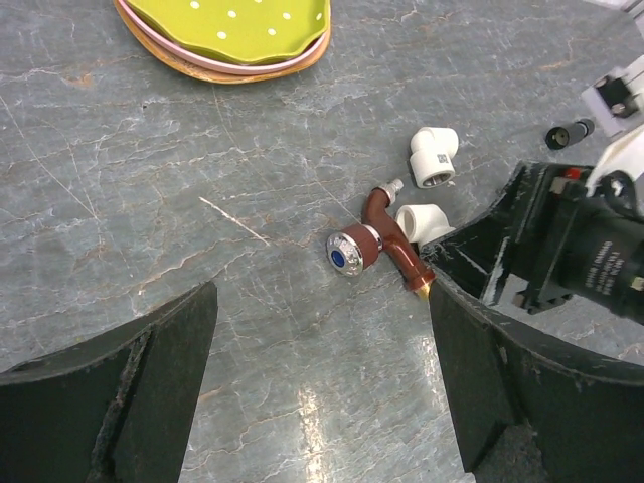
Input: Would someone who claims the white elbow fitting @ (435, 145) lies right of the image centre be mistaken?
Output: no
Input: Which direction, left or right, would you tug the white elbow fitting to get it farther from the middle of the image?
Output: right
